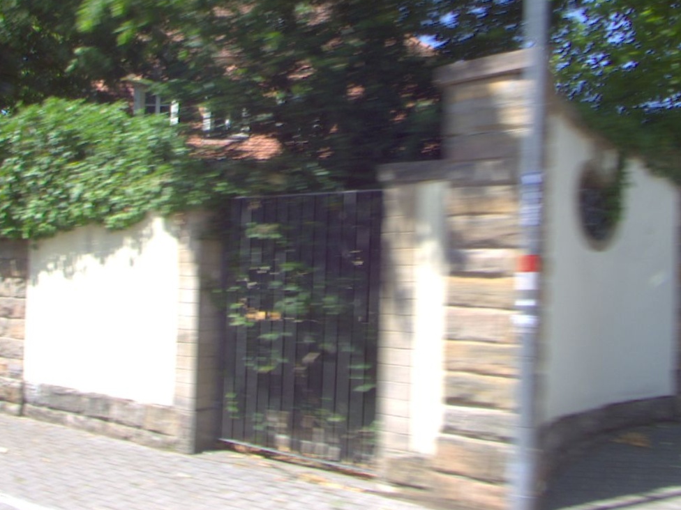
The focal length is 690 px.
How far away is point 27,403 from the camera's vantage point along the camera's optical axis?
695cm

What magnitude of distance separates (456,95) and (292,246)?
206cm

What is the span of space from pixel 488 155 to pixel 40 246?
15.9ft

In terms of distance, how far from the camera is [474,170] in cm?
453

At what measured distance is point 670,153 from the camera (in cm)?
733

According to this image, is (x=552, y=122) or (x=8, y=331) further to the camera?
(x=8, y=331)

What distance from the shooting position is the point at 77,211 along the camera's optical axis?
21.1ft

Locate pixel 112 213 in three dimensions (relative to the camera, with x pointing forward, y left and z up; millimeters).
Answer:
(6317, 2148, 376)

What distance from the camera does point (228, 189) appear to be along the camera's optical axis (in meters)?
5.95

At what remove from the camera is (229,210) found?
6.01m

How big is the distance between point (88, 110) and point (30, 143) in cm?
94

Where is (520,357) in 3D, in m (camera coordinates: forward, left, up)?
(4.08, -1.04, -0.58)

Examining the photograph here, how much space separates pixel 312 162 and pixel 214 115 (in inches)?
35.9

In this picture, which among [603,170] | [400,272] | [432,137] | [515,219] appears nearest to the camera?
[515,219]

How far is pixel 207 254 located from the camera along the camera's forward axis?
5919 mm

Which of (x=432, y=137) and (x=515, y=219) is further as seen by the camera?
(x=432, y=137)

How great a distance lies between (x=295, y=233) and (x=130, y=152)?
197cm

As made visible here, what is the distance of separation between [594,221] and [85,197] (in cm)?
477

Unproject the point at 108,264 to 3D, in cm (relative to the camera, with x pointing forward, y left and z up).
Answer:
(645, 224, -9)

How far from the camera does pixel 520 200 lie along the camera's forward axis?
438 cm

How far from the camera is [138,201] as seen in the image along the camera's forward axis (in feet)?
20.0

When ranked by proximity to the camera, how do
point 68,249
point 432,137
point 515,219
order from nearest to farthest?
point 515,219 → point 432,137 → point 68,249
